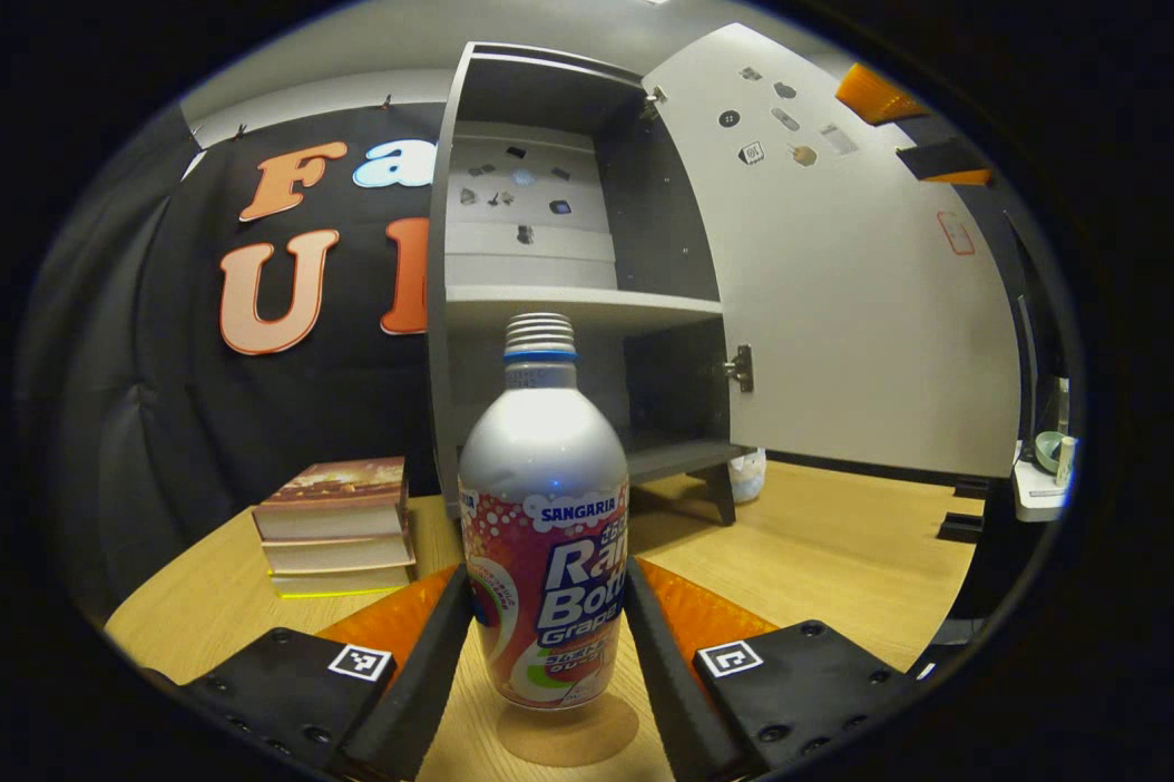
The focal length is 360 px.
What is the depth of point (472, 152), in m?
0.55
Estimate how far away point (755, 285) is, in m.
0.34
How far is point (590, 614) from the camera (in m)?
0.10
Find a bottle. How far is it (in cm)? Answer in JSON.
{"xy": [543, 477], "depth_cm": 9.6}
